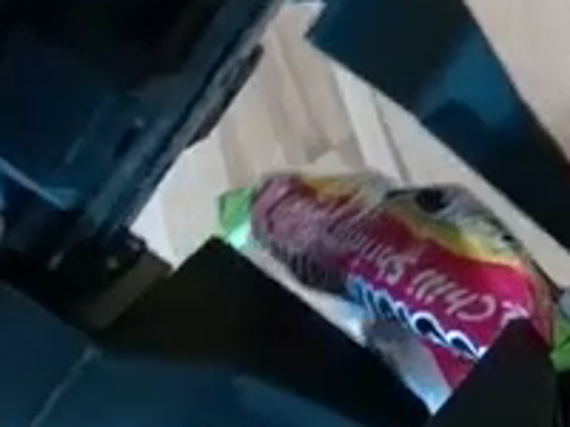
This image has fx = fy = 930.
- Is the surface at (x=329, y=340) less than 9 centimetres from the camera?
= No
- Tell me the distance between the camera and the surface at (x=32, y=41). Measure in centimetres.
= 12.9
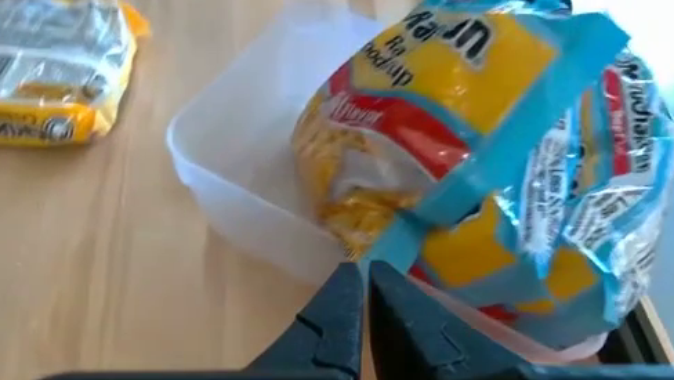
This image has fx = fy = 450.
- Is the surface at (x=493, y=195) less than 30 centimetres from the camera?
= Yes
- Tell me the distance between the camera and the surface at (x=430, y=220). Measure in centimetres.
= 14.2
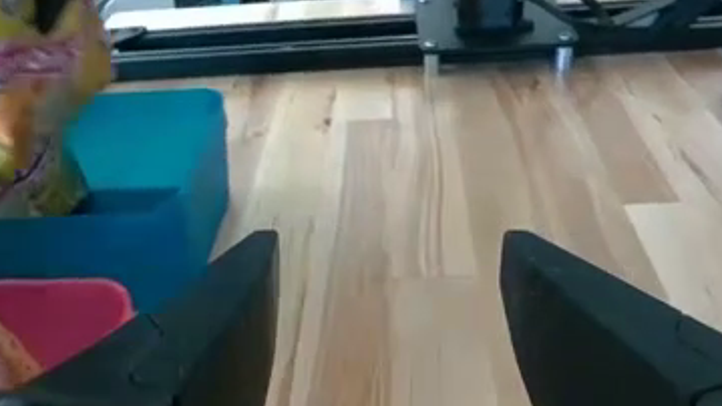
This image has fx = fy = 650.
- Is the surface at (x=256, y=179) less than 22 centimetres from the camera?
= No
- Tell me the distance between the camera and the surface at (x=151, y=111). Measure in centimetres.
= 39.5
